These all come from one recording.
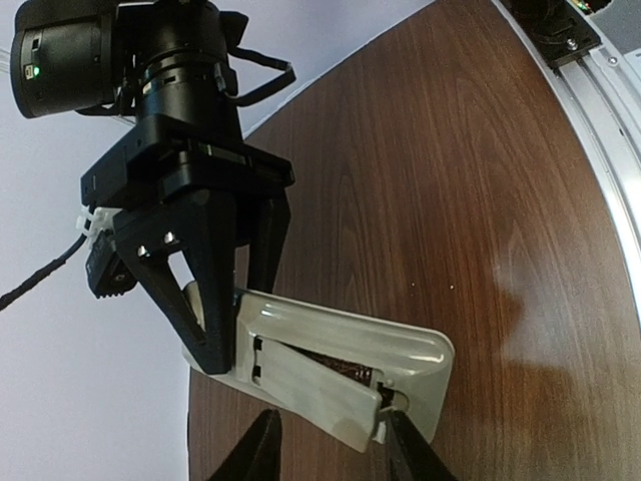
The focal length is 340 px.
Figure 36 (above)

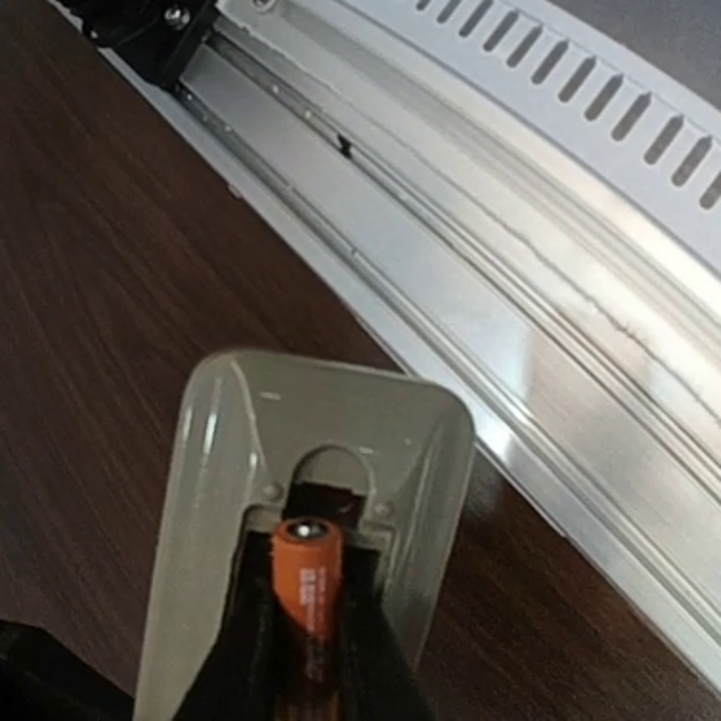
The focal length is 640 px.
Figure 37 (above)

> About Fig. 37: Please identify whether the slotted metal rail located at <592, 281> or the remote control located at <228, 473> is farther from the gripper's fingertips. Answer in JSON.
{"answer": "slotted metal rail"}
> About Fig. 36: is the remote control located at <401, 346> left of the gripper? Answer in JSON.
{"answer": false}
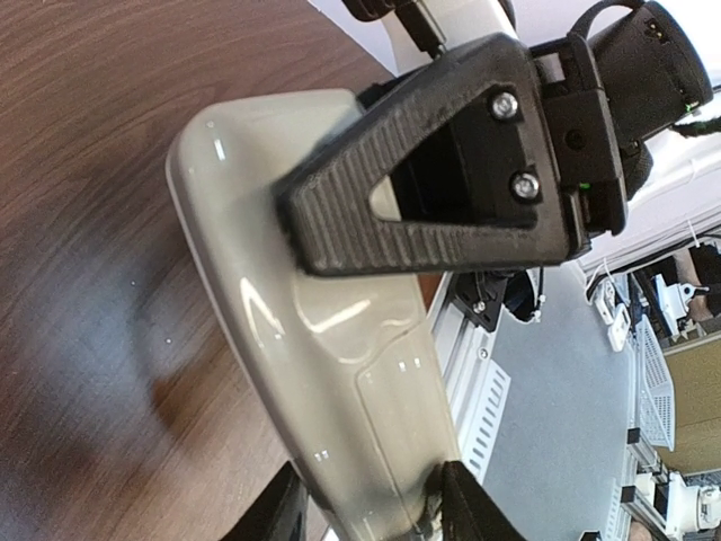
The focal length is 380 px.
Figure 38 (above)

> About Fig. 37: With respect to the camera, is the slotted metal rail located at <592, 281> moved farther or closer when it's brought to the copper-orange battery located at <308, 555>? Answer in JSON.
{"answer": "closer"}
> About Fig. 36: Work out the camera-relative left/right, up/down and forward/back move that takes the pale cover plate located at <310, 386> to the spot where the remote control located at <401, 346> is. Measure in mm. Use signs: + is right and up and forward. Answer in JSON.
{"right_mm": 32, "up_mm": 18, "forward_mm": -8}
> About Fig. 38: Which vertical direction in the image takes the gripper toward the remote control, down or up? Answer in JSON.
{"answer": "up"}
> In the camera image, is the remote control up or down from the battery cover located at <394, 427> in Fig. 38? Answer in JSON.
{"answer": "up"}
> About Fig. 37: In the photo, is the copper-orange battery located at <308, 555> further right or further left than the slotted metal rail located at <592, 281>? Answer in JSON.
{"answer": "left"}
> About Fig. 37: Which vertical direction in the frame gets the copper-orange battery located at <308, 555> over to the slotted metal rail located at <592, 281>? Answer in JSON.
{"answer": "up"}
